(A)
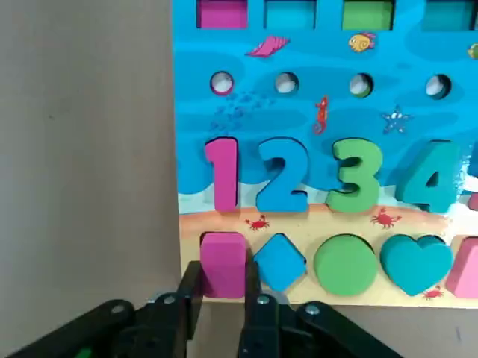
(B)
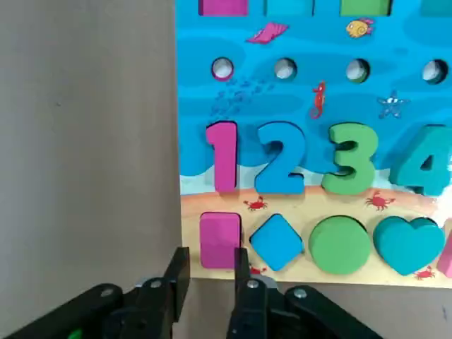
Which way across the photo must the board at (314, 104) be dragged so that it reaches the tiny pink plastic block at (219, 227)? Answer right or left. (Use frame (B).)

left

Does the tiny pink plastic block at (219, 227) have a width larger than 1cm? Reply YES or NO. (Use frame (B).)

YES

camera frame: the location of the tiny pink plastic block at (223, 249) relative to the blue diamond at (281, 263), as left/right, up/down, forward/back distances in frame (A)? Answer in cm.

left by 3.1; up by 1.1; back by 1.5

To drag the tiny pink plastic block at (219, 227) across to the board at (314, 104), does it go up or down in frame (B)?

up

